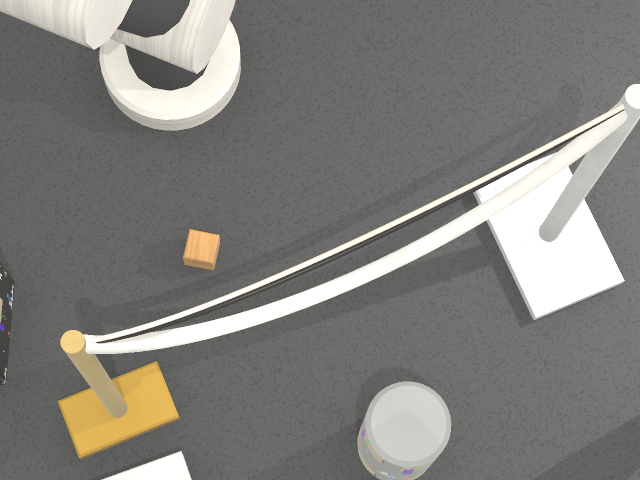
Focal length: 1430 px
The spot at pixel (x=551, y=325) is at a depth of 124 centimetres.
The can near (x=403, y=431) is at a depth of 109 centimetres.
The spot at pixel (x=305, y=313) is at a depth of 123 centimetres.
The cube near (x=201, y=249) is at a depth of 122 centimetres.
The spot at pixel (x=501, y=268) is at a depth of 125 centimetres.
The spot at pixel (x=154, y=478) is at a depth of 116 centimetres.
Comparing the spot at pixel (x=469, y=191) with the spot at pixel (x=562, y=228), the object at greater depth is the spot at pixel (x=562, y=228).
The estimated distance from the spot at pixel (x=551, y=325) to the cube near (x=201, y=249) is 31 centimetres.
